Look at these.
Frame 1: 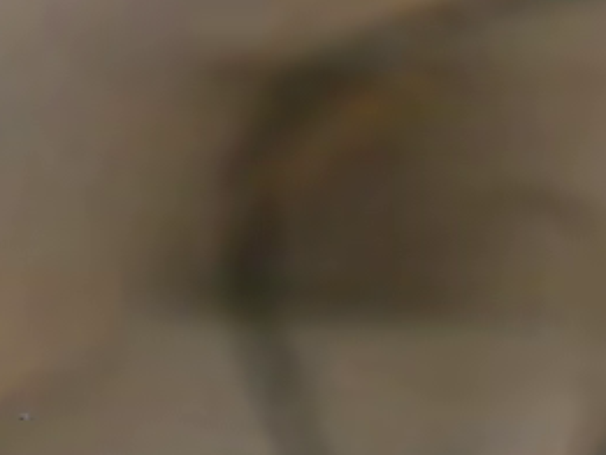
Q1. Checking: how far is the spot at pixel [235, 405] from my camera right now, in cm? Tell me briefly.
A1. Looks like 22.8 centimeters.

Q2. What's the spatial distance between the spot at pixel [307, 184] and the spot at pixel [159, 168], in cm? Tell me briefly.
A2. Looks like 5.1 centimeters.

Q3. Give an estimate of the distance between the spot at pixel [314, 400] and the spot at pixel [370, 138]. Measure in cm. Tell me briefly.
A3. ~8.7 centimeters

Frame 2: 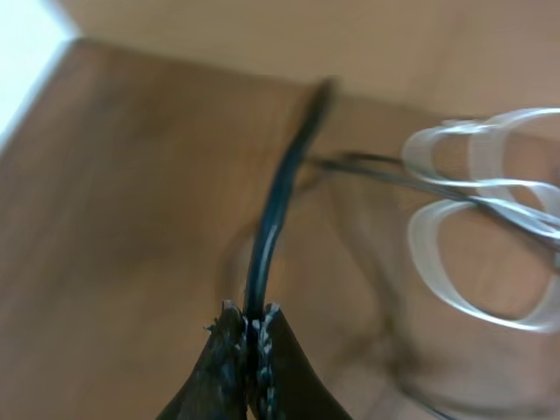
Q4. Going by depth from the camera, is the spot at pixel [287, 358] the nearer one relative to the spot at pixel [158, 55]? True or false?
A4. true

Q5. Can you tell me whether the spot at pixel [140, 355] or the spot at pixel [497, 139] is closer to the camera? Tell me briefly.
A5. It's the spot at pixel [140, 355].

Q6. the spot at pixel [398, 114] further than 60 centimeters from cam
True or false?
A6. false

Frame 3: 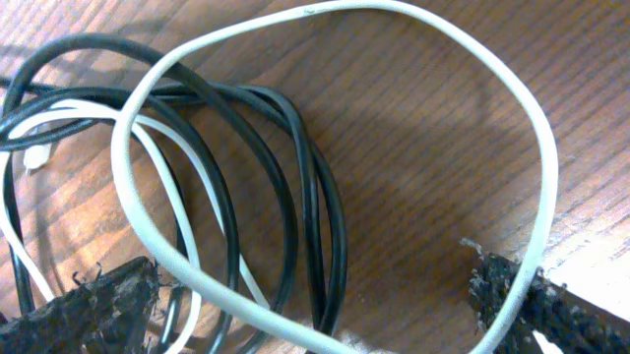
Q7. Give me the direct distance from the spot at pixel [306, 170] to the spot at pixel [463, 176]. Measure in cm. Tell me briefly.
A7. Roughly 4.8 centimeters in a straight line.

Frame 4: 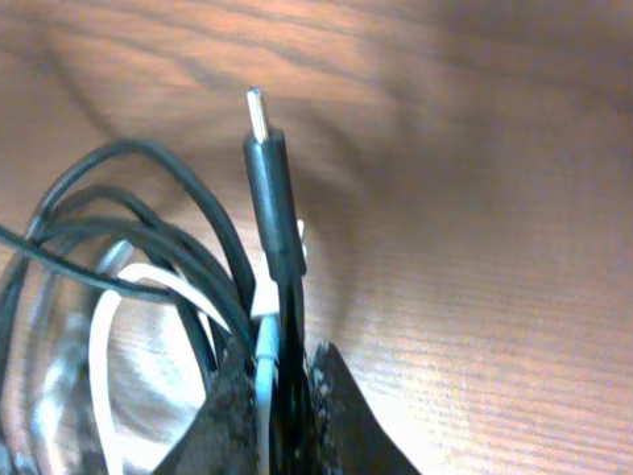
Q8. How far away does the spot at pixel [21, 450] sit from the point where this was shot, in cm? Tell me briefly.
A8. About 18.3 centimeters from the camera.

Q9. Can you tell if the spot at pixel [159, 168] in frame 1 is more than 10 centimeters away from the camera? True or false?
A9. true

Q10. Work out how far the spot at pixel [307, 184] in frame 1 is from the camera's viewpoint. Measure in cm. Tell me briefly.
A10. The spot at pixel [307, 184] in frame 1 sits about 24.7 centimeters away.

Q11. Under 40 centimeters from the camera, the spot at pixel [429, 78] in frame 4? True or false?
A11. true

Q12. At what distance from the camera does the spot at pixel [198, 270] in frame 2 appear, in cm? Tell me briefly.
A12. The camera is 33.1 centimeters from the spot at pixel [198, 270] in frame 2.

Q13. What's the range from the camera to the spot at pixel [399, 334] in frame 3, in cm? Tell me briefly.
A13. 10.3 centimeters or so.

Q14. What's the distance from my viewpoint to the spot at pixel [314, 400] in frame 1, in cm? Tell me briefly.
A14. Depth: 22.5 centimeters.

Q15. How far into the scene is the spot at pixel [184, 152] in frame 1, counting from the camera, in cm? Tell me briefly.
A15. The spot at pixel [184, 152] in frame 1 sits about 25.5 centimeters away.

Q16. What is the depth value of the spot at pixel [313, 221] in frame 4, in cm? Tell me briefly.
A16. The spot at pixel [313, 221] in frame 4 sits about 18.3 centimeters away.

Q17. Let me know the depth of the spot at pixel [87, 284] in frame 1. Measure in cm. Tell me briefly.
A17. Its depth is about 24.5 centimeters.

